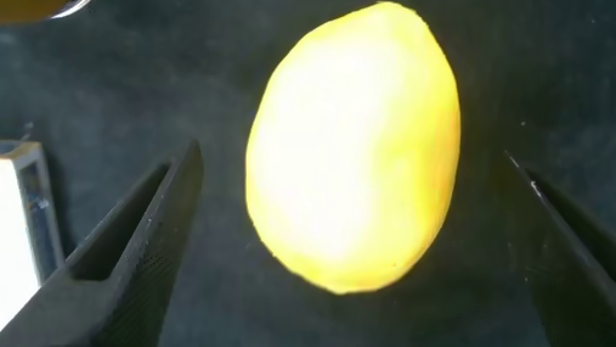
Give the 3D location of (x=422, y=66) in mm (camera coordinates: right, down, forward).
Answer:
(29, -27, 100)

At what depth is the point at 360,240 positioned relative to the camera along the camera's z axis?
103mm

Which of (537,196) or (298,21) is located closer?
(537,196)

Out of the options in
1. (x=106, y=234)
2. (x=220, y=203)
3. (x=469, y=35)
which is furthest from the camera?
(x=220, y=203)

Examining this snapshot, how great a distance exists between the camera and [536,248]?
0.318ft

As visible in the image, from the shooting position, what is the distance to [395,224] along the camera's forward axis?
0.103 meters

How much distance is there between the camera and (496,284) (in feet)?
0.582

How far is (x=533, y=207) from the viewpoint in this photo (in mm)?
98

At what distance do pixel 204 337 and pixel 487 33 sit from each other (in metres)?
0.187

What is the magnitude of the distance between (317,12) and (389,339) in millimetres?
156

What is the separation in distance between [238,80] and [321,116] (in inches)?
2.09

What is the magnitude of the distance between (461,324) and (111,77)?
7.38 inches

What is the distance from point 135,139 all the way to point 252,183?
0.224 feet

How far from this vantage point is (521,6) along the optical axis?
0.127 metres

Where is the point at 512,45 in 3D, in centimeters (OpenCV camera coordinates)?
(6.9, -4.3, 13.2)

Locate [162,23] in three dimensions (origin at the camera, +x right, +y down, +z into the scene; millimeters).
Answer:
(-50, -51, 135)

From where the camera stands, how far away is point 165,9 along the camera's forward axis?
133 millimetres

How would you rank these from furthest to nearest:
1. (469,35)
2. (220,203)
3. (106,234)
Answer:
(220,203), (469,35), (106,234)

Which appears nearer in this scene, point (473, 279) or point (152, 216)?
point (152, 216)

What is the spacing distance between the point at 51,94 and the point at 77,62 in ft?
0.057

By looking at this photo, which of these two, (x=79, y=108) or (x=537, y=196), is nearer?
(x=537, y=196)

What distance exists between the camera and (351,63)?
10.0 centimetres

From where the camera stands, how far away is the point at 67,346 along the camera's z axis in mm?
71
